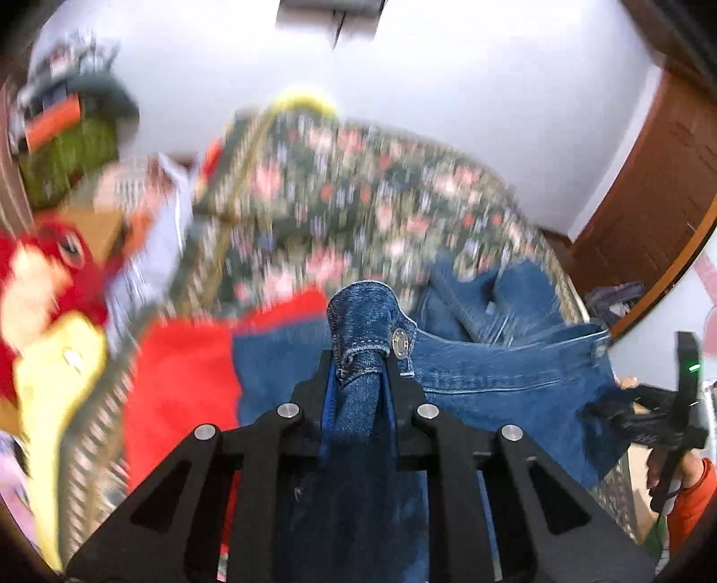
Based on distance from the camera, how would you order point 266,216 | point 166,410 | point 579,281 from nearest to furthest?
point 166,410
point 266,216
point 579,281

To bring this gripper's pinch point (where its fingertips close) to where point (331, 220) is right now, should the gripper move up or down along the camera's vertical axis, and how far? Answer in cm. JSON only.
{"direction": "up", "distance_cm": 13.0}

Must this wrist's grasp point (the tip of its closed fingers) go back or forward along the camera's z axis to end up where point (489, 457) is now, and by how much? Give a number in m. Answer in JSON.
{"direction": "back", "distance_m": 0.069}

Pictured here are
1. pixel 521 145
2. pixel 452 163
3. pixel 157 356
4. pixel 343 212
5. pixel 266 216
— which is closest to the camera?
pixel 157 356

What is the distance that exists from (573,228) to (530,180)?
0.759 metres

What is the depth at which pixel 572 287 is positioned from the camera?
496mm

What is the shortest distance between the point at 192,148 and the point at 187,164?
0.699m

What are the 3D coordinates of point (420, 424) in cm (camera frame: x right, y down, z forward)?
(1.8, 3.9, 7.1)

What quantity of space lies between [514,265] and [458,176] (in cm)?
30.8

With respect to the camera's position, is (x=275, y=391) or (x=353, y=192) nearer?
(x=275, y=391)

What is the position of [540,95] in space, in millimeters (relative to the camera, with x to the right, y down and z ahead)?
(974, -1040, 956)

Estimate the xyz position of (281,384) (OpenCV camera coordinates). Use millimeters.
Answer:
(-56, 68, 183)

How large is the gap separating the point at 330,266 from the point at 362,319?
0.288m

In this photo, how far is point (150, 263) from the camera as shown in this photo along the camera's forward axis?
11.18 inches

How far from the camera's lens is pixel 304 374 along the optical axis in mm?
191

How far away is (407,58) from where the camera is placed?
2.852ft

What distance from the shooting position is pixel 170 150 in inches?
40.32

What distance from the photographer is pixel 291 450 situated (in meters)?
0.065

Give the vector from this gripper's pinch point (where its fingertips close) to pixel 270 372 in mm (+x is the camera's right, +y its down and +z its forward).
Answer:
(-65, 26, 58)

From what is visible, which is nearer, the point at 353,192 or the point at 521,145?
the point at 353,192

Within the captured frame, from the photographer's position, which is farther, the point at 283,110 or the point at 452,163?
the point at 452,163

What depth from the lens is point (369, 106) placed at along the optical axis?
1057 millimetres

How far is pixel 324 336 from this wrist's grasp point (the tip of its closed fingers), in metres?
0.092

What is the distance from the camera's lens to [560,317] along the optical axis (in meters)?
0.288

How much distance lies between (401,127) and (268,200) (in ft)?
3.582

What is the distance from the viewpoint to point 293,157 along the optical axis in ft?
1.219
